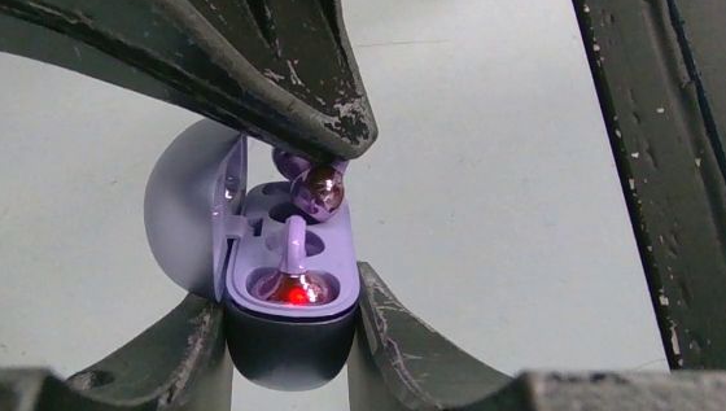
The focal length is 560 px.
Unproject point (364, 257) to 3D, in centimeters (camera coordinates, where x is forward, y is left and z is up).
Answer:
(36.8, 0.0, -3.4)

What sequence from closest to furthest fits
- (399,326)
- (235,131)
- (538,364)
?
1. (399,326)
2. (235,131)
3. (538,364)

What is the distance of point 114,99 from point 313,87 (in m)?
0.340

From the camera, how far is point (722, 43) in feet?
1.351

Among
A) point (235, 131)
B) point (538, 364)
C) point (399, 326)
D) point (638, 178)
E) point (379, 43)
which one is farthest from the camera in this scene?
point (379, 43)

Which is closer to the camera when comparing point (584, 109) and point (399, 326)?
point (399, 326)

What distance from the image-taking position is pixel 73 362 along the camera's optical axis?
1.129ft

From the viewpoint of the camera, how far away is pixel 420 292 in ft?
1.186

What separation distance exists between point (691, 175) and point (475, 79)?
15.3 cm

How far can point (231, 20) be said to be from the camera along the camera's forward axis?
0.317ft

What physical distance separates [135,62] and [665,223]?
36.7cm

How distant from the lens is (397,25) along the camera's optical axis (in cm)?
42.1

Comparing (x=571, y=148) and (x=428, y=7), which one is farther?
(x=428, y=7)

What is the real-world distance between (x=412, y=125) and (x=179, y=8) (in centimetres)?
32.3

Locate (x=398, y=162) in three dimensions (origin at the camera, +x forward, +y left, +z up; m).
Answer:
(0.388, -0.023, 0.029)

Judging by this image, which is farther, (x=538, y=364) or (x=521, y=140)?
(x=521, y=140)

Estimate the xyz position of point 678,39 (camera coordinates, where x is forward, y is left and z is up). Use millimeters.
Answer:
(418, -222, 118)

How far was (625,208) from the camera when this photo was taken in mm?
380

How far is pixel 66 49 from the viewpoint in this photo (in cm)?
8.7

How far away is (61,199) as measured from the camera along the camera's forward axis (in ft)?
1.237

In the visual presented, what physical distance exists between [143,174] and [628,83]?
0.344 metres

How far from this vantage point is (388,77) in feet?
1.338

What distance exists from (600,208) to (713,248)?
69 millimetres
